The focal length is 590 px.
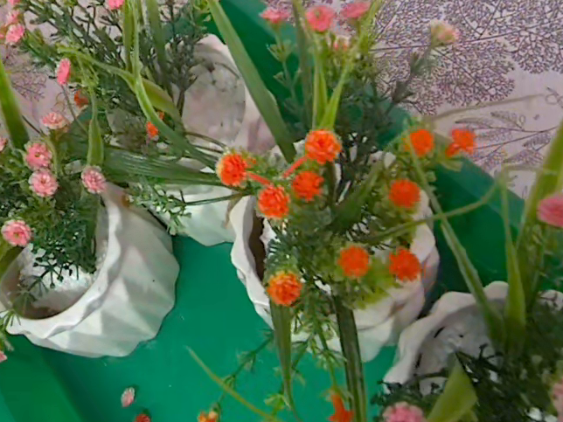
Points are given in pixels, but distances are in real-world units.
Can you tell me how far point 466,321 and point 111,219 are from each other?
0.156 meters

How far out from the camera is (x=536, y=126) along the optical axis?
1.151ft

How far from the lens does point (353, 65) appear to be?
0.674ft

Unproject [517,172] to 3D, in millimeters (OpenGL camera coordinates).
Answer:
(120, 20, -343)

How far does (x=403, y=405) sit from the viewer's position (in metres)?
0.166

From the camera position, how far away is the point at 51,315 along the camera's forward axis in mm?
285

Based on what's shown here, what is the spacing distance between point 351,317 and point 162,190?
0.098 m

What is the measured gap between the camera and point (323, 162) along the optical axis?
0.177 metres

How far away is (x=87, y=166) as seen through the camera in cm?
23.0

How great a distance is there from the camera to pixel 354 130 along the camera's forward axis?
8.06 inches

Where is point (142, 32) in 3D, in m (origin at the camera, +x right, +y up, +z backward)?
(-0.064, 0.075, -0.255)

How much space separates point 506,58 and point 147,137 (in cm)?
22.2

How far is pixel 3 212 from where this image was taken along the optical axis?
231 mm

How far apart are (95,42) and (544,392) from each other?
201 millimetres

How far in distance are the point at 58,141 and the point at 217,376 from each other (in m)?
0.160

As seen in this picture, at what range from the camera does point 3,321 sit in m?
0.275

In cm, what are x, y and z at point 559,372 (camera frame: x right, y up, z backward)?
(6.8, -3.8, -17.0)
